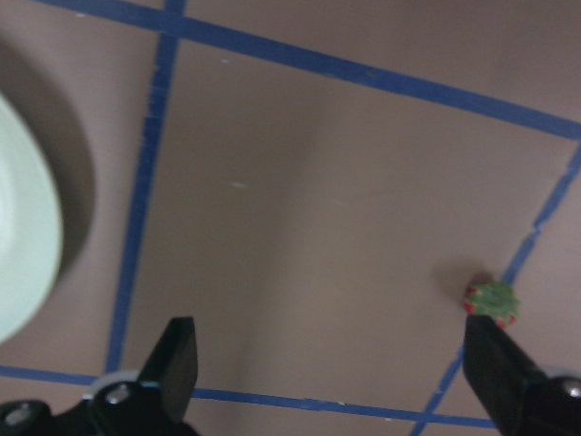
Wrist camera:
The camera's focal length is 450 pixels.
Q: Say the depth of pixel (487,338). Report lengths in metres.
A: Pixel (487,338) sits about 0.125 m away.
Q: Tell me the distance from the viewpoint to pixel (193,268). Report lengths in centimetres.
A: Depth: 27.2 cm.
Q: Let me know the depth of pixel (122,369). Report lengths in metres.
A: I'd estimate 0.303 m.
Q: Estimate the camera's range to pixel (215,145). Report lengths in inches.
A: It's about 9.4 in away.
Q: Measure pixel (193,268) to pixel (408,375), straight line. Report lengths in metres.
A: Close to 0.176 m.
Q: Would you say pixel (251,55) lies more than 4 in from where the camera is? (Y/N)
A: Y
